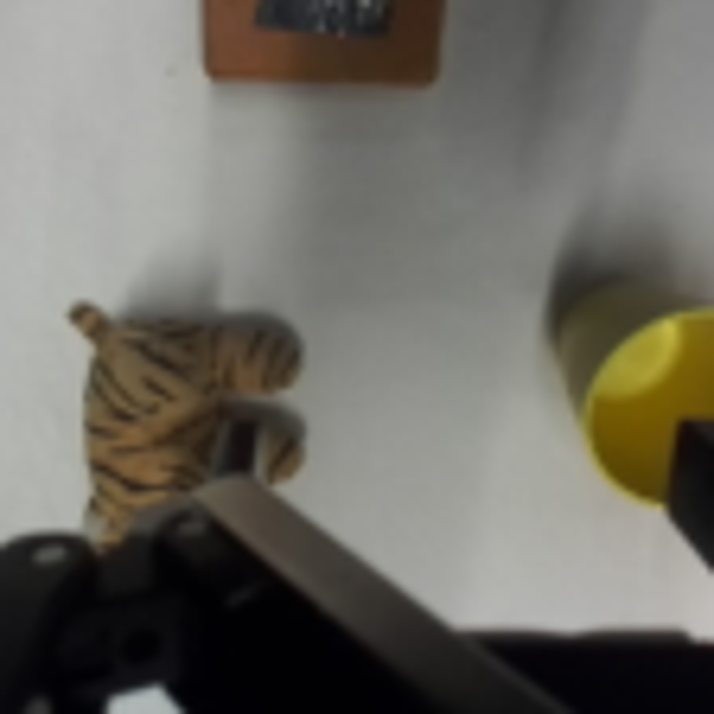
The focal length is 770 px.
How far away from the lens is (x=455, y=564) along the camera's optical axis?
1.306 feet

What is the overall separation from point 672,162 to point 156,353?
0.765ft

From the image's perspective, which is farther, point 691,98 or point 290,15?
point 691,98

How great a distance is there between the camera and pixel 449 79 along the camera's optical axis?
32.2cm

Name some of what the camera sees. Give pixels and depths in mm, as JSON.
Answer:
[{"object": "cup", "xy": [685, 392], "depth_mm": 354}]

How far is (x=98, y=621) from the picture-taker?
10.0cm

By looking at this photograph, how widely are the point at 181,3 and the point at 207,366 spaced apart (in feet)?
0.49

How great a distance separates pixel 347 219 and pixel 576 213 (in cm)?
10.1

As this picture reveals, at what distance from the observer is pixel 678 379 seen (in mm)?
356

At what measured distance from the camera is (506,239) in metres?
0.34

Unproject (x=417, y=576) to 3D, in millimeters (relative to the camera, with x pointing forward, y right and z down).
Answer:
(400, 30, 113)

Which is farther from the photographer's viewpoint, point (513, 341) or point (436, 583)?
point (436, 583)

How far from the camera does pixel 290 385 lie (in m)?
0.36

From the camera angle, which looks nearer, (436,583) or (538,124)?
(538,124)

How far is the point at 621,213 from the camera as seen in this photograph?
343 mm

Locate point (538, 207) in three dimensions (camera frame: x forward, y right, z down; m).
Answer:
(0.341, 0.079, -0.066)

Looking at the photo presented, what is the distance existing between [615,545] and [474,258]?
16.6 centimetres

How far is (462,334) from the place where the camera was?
14.11 inches
